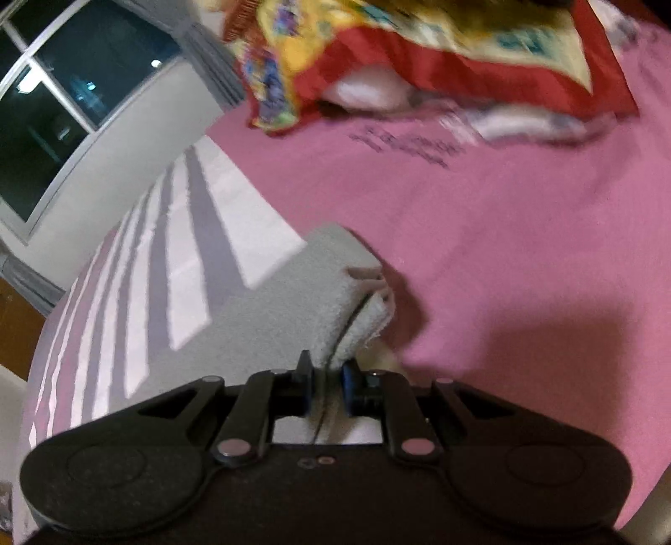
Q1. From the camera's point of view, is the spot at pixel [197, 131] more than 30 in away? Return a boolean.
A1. True

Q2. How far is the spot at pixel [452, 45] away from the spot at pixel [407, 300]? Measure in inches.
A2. 10.9

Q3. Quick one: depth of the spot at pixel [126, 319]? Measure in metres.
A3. 0.386

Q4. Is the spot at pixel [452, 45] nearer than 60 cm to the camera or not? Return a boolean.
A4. True

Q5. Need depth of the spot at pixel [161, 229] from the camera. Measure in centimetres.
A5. 52.1

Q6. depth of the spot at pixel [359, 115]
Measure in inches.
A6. 15.2

